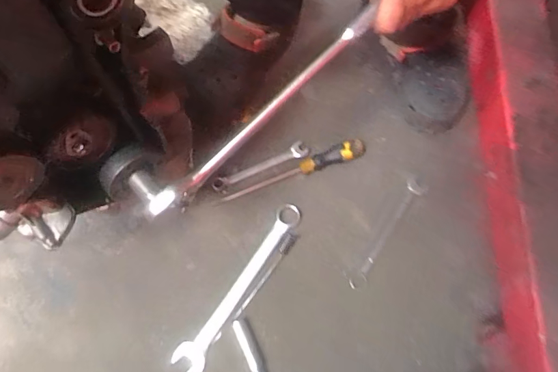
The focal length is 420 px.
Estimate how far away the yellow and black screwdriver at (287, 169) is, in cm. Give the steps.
Opposite edges: (212, 189), (361, 140)
Actual span parallel to the image plane ≈ 24.6 cm
Span in pixels = √((361 − 212)² + (189 − 140)²) = 157 px
Distance = focal length × actual span ÷ span in pixels = 420 × 24.6 ÷ 157 = 65.8 cm
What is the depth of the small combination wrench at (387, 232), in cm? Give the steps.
Opposite edges: (420, 181), (349, 286)
Actual span parallel to the image plane ≈ 19.2 cm
Span in pixels = √((420 − 349)² + (286 − 181)²) = 127 px
Distance = focal length × actual span ÷ span in pixels = 420 × 19.2 ÷ 127 = 63.5 cm
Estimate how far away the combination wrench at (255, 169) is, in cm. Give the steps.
Opposite edges: (213, 189), (306, 146)
Actual span parallel to the image plane ≈ 16.3 cm
Span in pixels = √((306 − 213)² + (189 − 146)²) = 102 px
Distance = focal length × actual span ÷ span in pixels = 420 × 16.3 ÷ 102 = 67.1 cm
